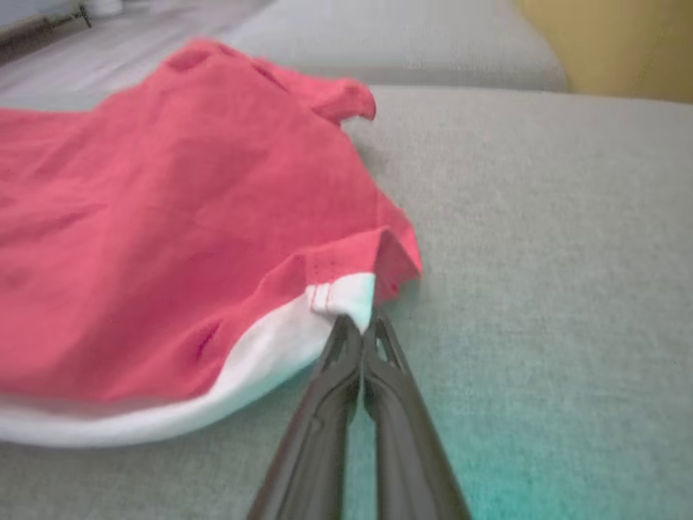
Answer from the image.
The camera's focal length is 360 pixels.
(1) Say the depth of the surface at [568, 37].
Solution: 56.1cm.
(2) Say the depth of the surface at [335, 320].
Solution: 10.2cm.
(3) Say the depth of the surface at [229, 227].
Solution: 11.9cm.
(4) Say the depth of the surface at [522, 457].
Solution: 9.6cm.
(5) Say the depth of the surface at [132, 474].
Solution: 9.8cm.
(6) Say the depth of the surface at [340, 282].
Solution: 10.2cm.
